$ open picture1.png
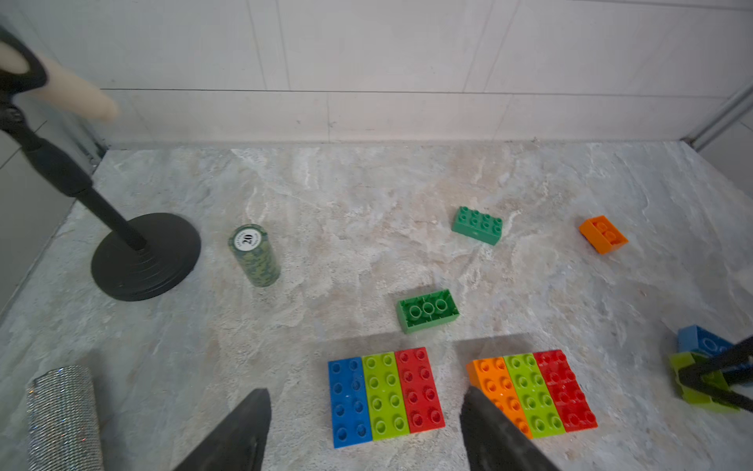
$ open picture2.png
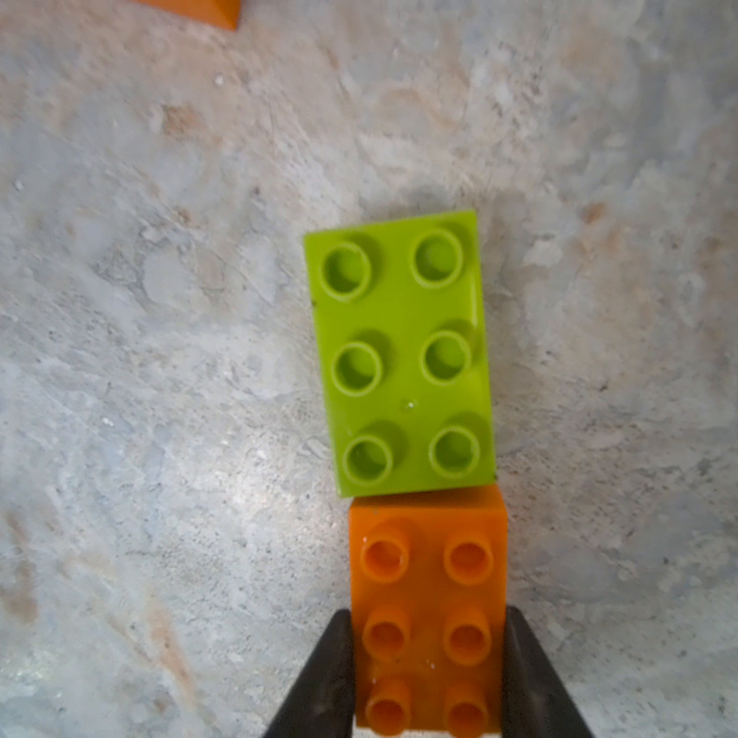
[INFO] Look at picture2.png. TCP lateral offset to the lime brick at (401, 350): left 4 millimetres
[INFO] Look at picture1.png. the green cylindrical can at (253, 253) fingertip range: 208 millimetres
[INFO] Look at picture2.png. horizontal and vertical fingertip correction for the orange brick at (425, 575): right 1 millimetre / up 21 millimetres
